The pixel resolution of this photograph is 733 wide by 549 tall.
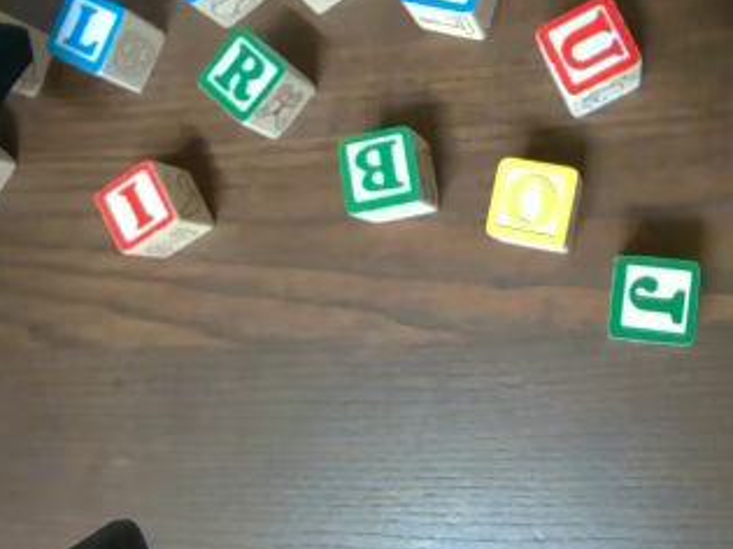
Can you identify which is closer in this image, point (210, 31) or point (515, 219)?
point (515, 219)

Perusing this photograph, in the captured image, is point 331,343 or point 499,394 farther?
point 331,343

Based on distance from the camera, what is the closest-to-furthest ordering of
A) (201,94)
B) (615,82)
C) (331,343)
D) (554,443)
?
(615,82)
(554,443)
(331,343)
(201,94)

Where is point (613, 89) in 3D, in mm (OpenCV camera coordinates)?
(95, -71, 281)

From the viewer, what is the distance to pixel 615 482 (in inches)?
11.34

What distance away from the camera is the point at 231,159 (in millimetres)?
349

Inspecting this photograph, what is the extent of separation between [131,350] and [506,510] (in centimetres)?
18.4

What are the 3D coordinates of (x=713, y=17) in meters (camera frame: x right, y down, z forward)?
(0.137, -0.102, 0.283)

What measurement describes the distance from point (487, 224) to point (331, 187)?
0.07 metres

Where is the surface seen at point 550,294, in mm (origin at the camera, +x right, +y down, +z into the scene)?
(75, 8, 300)

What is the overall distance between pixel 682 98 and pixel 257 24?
0.616 feet

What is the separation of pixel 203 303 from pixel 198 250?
0.95 inches

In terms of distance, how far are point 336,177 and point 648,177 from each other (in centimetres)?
13.1

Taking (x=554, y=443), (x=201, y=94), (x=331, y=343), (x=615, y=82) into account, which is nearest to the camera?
(x=615, y=82)

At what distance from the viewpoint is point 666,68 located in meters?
0.29

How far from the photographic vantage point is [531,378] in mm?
301

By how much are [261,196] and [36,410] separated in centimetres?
15.1

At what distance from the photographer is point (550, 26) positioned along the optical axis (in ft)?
0.90

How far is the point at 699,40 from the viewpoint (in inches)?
11.21

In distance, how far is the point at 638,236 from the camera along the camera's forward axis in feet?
0.95

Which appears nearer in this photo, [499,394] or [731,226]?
[731,226]

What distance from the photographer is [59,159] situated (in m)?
0.38

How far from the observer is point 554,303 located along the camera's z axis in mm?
299
